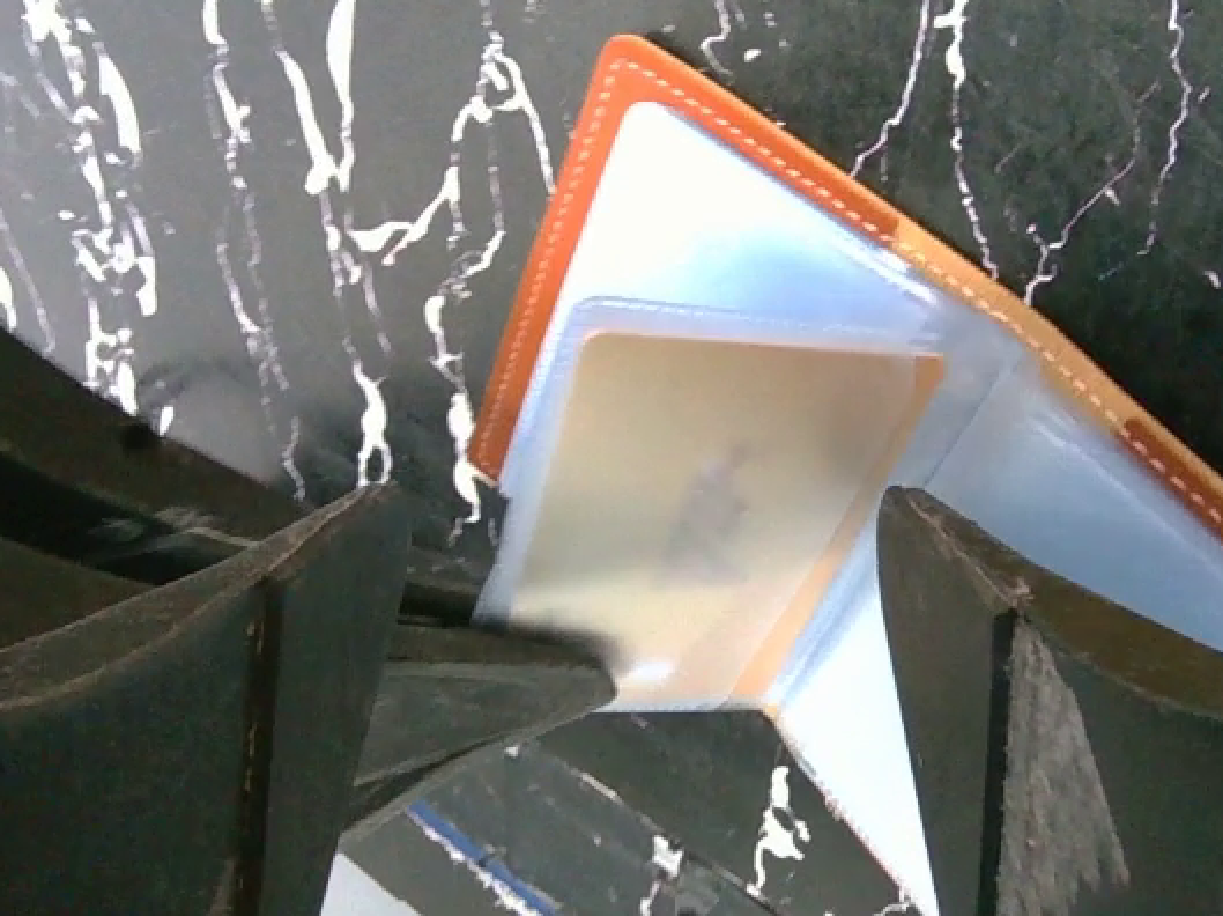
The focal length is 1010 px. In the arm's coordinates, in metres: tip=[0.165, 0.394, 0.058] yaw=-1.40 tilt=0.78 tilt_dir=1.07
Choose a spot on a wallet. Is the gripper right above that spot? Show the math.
Wallet: at (768, 362)
Spot straight below the gripper: (633, 508)
Gap right in the image ≈ 0.015 m
Gap up in the image ≈ 0.024 m
Image right, in the arm's axes = (cos(yaw), sin(yaw)) = (cos(-1.40), sin(-1.40)) = (0.170, -0.985)
Image up, in the arm's axes = (-sin(yaw), cos(yaw)) = (0.985, 0.170)
Move = gap right × image right + gap up × image up = 0.015 × (0.170, -0.985) + 0.024 × (0.985, 0.170) = (0.026, -0.011) m
Goal = tip + move = (0.165, 0.394) + (0.026, -0.011) = (0.191, 0.383) m
Length of the move = √(0.026² + (-0.011)²) = 0.028 m
Lined up (within 0.02 m)? 0.028 ≥ 0.02, so no
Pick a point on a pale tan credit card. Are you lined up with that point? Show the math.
Pale tan credit card: at (729, 438)
Spot straight below the gripper: (633, 508)
Gap right in the image ≈ 0.010 m
Gap up in the image ≈ 0.010 m
Image right, in the arm's axes = (cos(yaw), sin(yaw)) = (cos(-1.40), sin(-1.40)) = (0.170, -0.985)
Image up, in the arm's axes = (-sin(yaw), cos(yaw)) = (0.985, 0.170)
Move = gap right × image right + gap up × image up = 0.010 × (0.170, -0.985) + 0.010 × (0.985, 0.170) = (0.012, -0.008) m
Goal = tip + move = (0.165, 0.394) + (0.012, -0.008) = (0.177, 0.386) m
Length of the move = √(0.012² + (-0.008)²) = 0.014 m
Lined up (within 0.02 m)? 0.014 < 0.02, so yes
